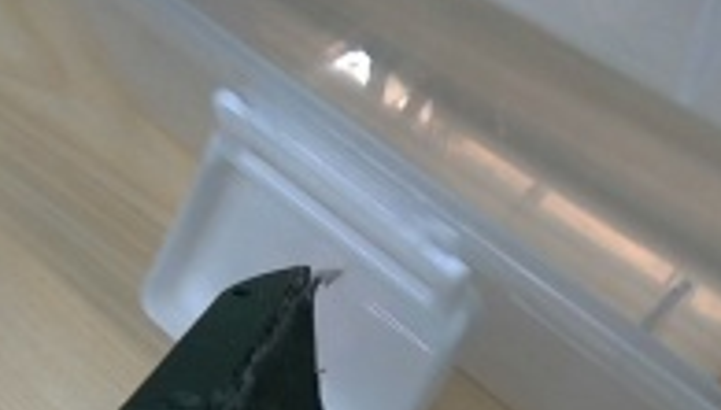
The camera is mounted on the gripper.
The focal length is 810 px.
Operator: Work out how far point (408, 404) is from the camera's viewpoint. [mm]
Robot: The depth of point (408, 404) is 149 mm.
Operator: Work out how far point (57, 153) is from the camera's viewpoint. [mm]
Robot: The depth of point (57, 153) is 288 mm.
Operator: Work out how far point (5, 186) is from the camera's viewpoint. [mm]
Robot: The depth of point (5, 186) is 284 mm.
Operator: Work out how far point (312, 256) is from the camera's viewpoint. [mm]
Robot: The depth of point (312, 256) is 161 mm.
